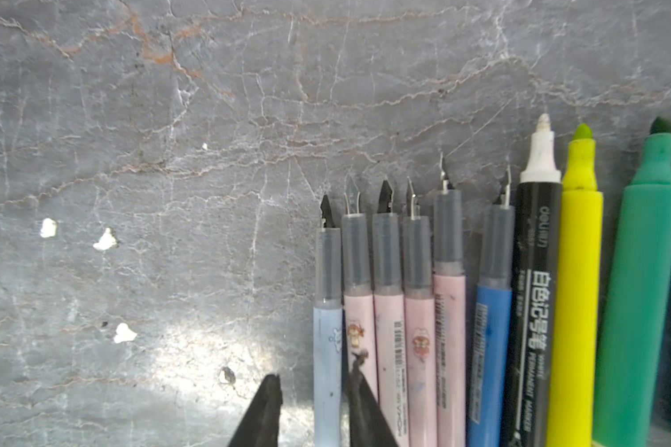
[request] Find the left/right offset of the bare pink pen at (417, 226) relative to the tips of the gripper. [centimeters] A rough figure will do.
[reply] 4 cm right
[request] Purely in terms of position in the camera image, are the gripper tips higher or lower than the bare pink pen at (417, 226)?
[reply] Lower
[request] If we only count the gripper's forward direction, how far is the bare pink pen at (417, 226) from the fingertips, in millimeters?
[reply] Roughly 45 mm
